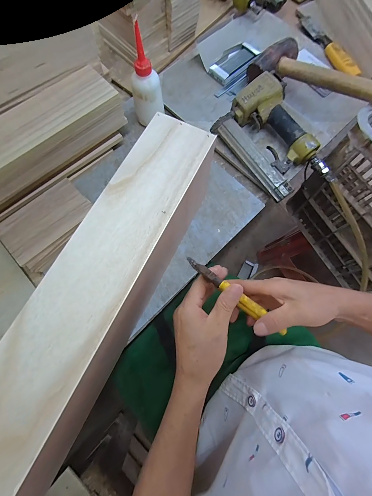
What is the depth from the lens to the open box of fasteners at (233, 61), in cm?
54.1
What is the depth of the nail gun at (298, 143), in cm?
45.7
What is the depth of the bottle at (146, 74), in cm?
43.5
